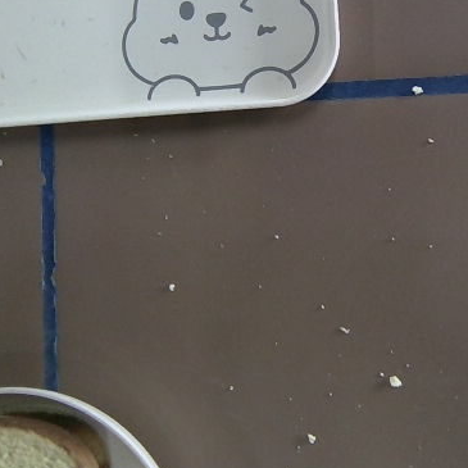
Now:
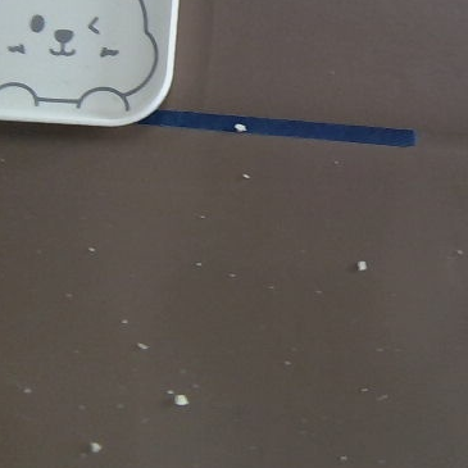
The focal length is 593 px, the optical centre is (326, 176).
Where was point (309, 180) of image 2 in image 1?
out of view
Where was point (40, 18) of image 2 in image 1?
[189, 4]
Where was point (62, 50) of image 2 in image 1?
[216, 34]
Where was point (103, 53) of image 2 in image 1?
[260, 31]
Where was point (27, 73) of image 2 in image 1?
[184, 64]
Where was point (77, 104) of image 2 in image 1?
[241, 88]
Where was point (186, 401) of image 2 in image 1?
[400, 382]
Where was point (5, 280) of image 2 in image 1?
[191, 278]
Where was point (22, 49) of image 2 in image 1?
[175, 39]
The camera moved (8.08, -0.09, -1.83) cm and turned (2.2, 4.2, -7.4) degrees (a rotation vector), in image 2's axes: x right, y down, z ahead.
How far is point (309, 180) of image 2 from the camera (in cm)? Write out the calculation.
In image 1: out of view, so can't triangulate
Estimated depth ~ 33.8 cm
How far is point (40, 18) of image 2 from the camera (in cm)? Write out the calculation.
In image 1: (189, 4)
Lens distortion: small
With the camera's turn undone = (189, 4) rotated by (-2.2, -4.2, 7.4) degrees = (166, 6)
Disparity in x = 166 - 40 = 126 px
Pixels from centre = 166 - 326 = -160 px
Depth = (focal length * move right - pixels from centre * move ahead) / disparity = (593 * 8.08 - (-160) * (-1.83)) / 126 = (4791.44 - 292.8) / 126 = 4498.64 / 126 = 35.7 cm
